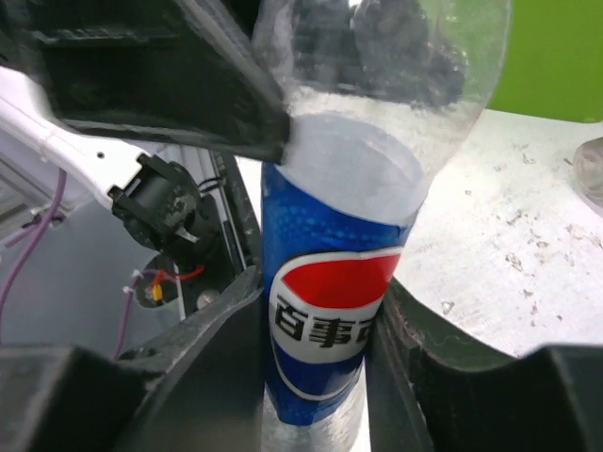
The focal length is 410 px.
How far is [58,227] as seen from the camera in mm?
736

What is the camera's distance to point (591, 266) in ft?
1.159

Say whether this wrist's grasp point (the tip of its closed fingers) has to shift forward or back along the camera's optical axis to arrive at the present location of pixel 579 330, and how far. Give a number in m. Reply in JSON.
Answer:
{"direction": "forward", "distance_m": 0.178}

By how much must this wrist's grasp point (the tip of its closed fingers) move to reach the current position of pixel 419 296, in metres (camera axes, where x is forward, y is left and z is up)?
(0.252, -0.112, -0.052)

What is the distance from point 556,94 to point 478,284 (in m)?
0.242

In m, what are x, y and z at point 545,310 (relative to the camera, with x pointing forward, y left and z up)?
(0.347, -0.216, -0.075)

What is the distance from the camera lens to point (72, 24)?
10.0 cm

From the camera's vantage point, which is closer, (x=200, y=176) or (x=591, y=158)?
(x=591, y=158)

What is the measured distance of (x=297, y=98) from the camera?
7.8 centimetres

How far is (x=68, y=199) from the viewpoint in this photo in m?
0.754

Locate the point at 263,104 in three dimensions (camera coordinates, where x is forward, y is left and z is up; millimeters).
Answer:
(79, 7, 23)

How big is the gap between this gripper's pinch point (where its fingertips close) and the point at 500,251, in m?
0.312

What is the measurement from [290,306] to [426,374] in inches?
1.66

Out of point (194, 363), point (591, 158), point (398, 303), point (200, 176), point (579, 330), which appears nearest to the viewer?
point (194, 363)

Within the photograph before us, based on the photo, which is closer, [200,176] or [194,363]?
[194,363]

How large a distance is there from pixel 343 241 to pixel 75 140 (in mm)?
414

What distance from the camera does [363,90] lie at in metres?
0.074

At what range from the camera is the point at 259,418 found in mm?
132

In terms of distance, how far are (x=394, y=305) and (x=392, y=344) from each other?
0.035 ft

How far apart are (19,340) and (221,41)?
674mm

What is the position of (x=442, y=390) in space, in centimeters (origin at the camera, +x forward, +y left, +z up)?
(6.1, -2.2, -2.5)

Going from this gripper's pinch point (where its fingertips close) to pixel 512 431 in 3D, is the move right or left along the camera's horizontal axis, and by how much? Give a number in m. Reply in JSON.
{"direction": "right", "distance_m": 0.018}

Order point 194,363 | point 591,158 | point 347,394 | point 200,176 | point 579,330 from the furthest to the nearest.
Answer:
point 200,176 → point 591,158 → point 579,330 → point 347,394 → point 194,363

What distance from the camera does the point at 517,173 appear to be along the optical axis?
17.36 inches

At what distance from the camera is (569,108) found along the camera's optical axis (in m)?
0.443

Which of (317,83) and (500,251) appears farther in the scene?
(500,251)
